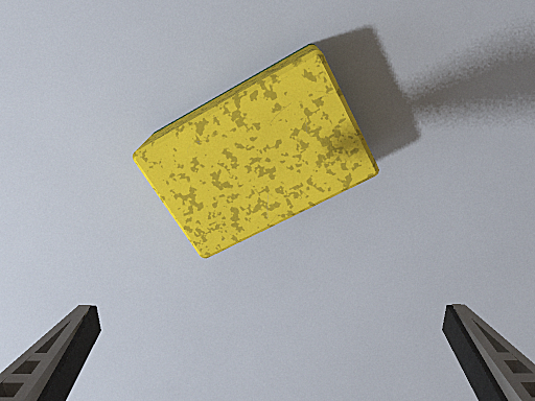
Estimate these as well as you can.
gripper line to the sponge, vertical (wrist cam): Up by 1.3 centimeters.
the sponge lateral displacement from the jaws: Left by 0.6 centimeters.
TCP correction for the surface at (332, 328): Right by 4.0 centimeters, down by 11.5 centimeters.
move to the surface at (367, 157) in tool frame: Right by 4.3 centimeters, up by 1.2 centimeters, forward by 9.8 centimeters.
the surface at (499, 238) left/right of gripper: Right.
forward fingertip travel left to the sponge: 9.9 centimeters.
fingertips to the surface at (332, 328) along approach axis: 13.5 centimeters.
